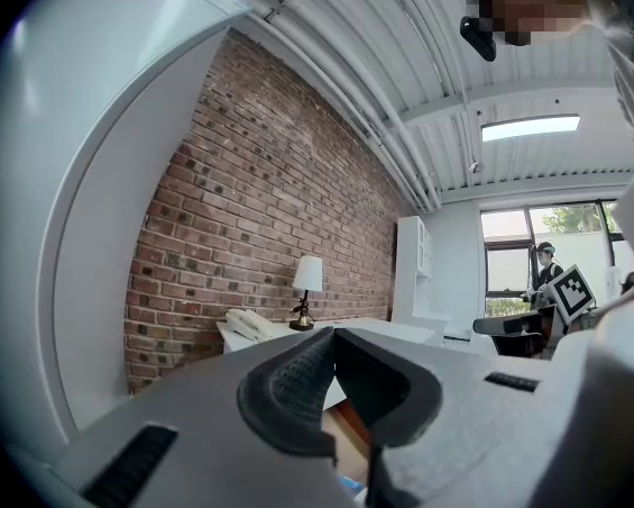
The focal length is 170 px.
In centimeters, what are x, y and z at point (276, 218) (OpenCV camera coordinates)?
(-21.8, -18.9, 88.6)

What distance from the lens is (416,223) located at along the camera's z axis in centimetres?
172.8

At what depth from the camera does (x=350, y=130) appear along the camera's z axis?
1.390 metres

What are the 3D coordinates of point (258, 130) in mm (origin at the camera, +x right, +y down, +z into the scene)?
(-331, -673, 787)

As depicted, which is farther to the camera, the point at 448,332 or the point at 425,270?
the point at 425,270

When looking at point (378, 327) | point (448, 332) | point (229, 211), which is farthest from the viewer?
point (448, 332)

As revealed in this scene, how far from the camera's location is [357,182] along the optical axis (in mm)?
1419

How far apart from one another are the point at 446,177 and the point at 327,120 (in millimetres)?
2259

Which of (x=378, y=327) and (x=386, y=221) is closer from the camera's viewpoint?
(x=378, y=327)

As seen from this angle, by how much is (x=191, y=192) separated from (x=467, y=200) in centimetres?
360.3

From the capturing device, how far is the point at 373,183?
5.313ft

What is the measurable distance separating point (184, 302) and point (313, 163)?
1072mm

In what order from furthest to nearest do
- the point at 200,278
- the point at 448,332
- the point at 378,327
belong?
the point at 448,332 → the point at 378,327 → the point at 200,278

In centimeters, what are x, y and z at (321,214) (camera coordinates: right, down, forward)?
(2.8, -26.7, 111.0)

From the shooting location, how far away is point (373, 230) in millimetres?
1578

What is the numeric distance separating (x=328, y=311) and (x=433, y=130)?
229.8 centimetres

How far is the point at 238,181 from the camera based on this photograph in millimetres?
737

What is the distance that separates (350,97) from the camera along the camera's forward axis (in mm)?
1081

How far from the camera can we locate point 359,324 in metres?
1.117

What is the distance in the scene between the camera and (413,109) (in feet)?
4.141

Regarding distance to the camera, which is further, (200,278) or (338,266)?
(338,266)

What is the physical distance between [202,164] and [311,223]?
0.668 meters

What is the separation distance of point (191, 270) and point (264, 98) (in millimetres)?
1036
